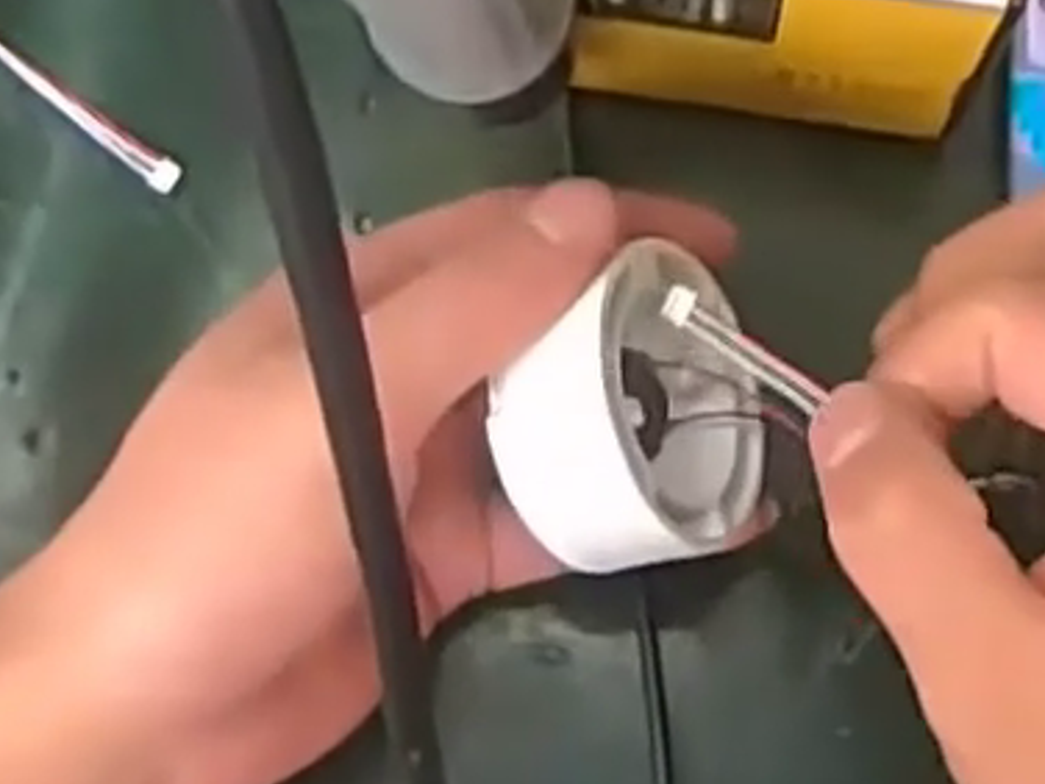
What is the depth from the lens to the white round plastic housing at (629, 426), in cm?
31.1
